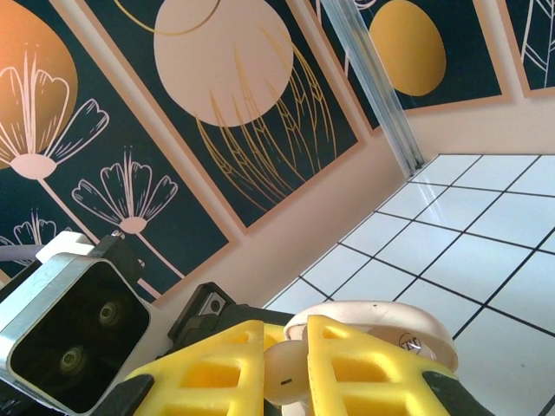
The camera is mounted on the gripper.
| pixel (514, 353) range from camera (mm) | 329 |
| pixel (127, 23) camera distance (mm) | 543 |
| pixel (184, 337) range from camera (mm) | 153 |
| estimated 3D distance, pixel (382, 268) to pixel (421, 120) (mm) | 357 |
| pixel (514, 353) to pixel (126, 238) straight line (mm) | 565 |
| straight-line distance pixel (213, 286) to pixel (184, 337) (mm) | 37 |
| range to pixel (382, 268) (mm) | 534 |
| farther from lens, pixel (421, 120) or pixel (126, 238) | pixel (421, 120) |
